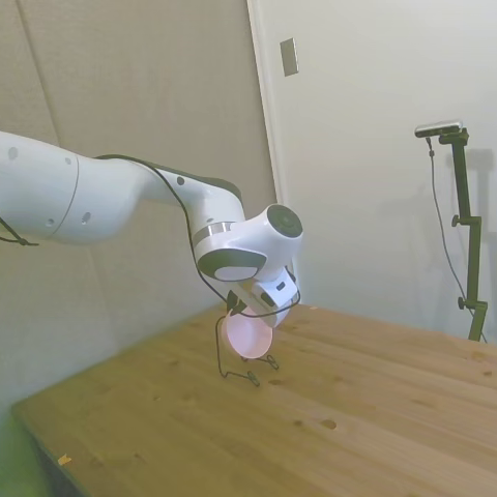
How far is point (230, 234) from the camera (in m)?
0.64
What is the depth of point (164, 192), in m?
0.63
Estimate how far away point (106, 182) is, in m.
0.48
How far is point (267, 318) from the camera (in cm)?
81.4
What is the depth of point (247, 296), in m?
0.82
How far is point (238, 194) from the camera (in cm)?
71.8
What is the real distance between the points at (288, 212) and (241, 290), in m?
0.23
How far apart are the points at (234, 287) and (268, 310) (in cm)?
8.8
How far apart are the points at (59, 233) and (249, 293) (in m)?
0.40
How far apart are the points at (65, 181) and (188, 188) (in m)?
0.22
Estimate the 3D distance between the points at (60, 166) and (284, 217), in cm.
32.2
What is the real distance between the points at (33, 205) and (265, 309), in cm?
45.8
